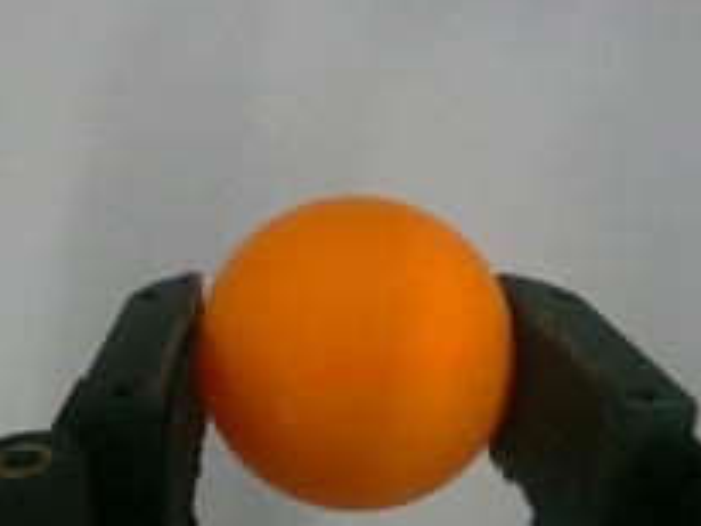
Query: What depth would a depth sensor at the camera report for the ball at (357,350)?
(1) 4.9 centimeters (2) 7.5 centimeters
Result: (2) 7.5 centimeters
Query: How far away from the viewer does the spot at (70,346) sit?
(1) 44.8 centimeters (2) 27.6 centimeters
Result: (2) 27.6 centimeters
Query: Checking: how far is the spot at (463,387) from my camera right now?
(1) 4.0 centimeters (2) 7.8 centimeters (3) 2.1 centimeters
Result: (2) 7.8 centimeters
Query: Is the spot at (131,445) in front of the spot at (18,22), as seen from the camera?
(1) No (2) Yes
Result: (2) Yes
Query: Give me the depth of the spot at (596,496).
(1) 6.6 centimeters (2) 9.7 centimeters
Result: (1) 6.6 centimeters
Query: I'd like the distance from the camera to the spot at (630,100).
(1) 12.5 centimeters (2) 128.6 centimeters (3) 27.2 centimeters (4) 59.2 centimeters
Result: (3) 27.2 centimeters
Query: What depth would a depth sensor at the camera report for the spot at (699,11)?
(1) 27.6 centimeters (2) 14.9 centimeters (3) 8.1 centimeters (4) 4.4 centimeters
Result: (1) 27.6 centimeters
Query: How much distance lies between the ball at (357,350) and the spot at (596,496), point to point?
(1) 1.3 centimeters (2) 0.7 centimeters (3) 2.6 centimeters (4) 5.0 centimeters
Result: (3) 2.6 centimeters
